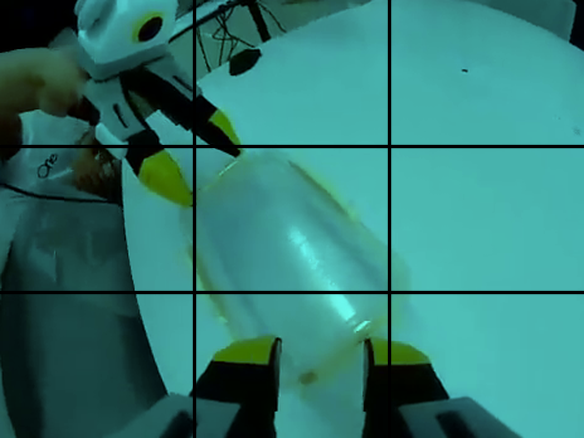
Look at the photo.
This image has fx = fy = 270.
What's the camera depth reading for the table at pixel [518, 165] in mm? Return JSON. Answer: {"value_mm": 213}
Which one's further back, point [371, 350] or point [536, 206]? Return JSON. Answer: {"value": "point [536, 206]"}
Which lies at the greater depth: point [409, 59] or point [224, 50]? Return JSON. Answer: {"value": "point [224, 50]"}
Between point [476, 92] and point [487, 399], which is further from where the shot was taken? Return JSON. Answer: {"value": "point [476, 92]"}
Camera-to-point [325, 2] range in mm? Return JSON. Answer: {"value_mm": 3192}
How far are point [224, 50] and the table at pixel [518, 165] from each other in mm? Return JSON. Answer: {"value_mm": 2918}
